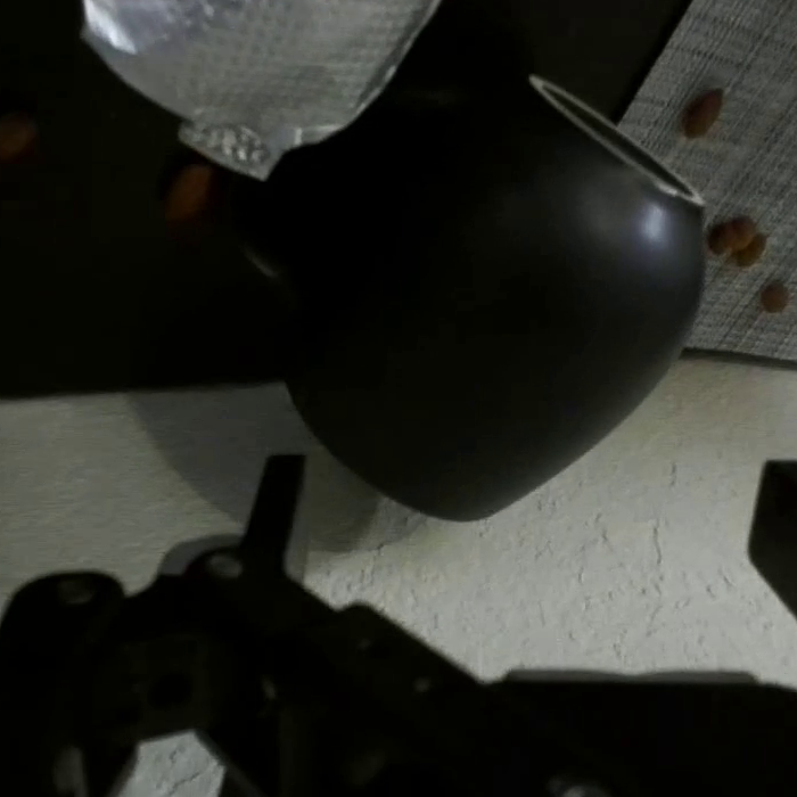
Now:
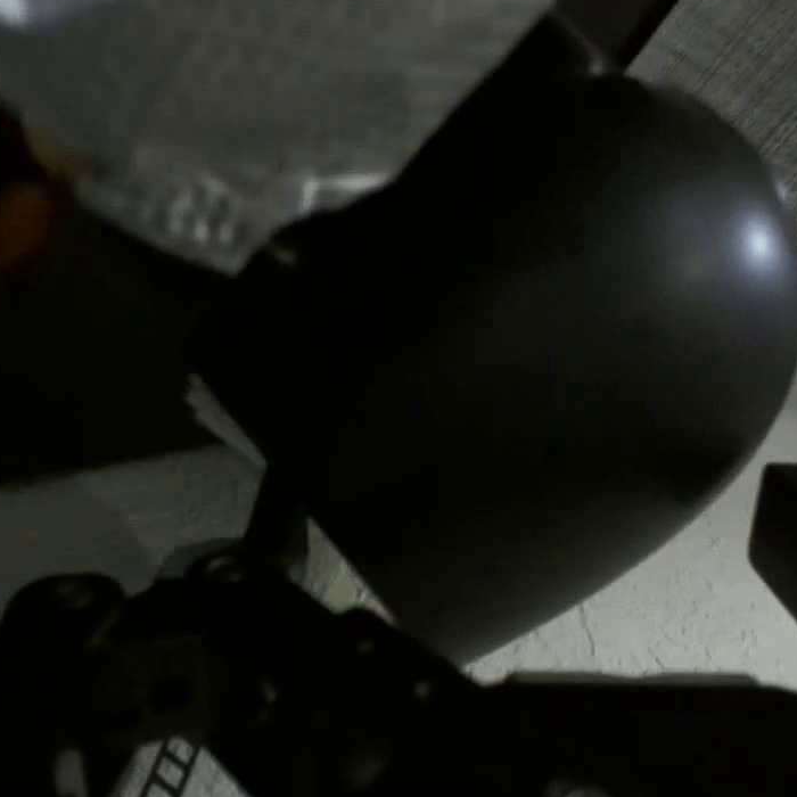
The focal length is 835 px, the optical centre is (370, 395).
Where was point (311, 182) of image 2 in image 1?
[298, 128]
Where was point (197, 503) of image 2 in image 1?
hidden
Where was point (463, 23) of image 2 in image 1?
[347, 38]
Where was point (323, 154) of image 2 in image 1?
[301, 112]
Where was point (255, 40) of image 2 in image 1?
[237, 53]
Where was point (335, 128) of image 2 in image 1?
[297, 96]
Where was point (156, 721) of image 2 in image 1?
on the gripper
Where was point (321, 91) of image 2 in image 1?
[280, 76]
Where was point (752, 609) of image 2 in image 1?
out of view
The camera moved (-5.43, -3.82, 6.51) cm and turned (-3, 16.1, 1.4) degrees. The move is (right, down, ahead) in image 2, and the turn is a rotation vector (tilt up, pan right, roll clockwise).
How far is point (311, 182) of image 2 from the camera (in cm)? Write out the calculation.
In image 1: (298, 128)
Lens distortion: small
Corrected for the turn = (298, 128) rotated by (3, -16.1, -1.4) degrees = (37, 63)
Parallax in x = 37 - 311 = -274 px
Pixels from centre = 37 - 370 = -333 px
Depth = (focal length × move right - pixels from centre × move ahead) / parallax = (835 × (-5.43) - (-333) × 6.51) / (-274) = (-4534.05 - (-2167.83)) / (-274) = -2366.22 / (-274) = 8.6 cm
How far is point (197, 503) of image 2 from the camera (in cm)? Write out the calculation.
In image 1: hidden, so can't triangulate
Estimated depth ≈ 23.9 cm
